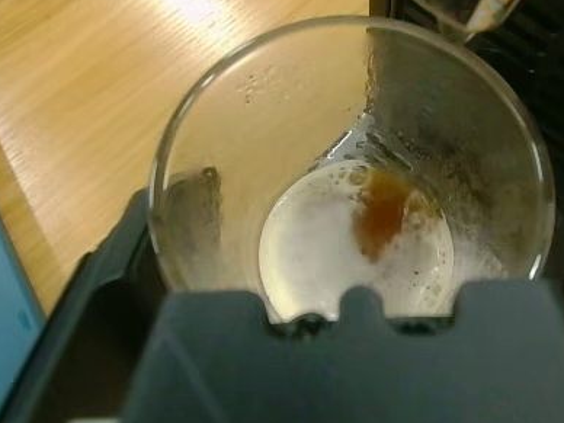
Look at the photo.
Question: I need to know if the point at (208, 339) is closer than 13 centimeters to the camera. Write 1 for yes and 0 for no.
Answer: 1

